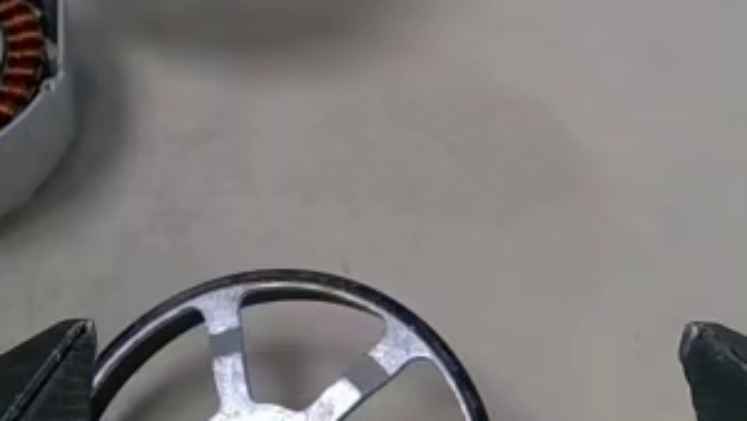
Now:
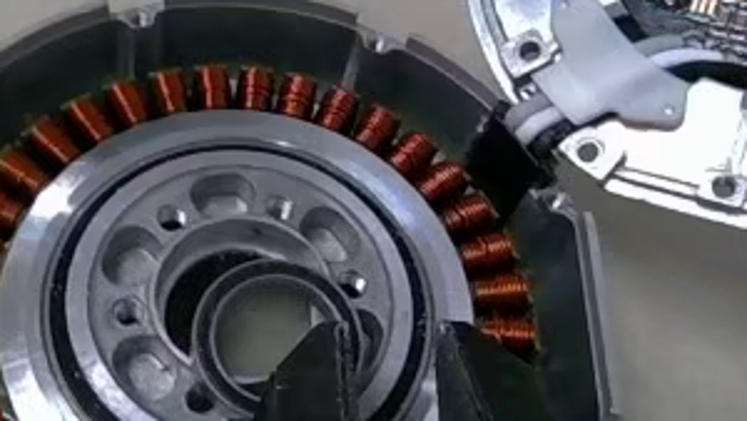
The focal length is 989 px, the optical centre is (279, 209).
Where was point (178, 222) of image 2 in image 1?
out of view
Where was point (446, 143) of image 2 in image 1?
out of view
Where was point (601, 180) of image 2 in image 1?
out of view
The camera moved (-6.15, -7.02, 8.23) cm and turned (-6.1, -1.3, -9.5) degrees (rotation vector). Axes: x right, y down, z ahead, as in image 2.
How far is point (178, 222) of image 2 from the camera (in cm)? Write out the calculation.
Same point in image 1: out of view, so can't triangulate
Depth ~ 10.7 cm
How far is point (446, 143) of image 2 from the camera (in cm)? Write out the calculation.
Same point in image 1: out of view, so can't triangulate
Depth ~ 11.8 cm
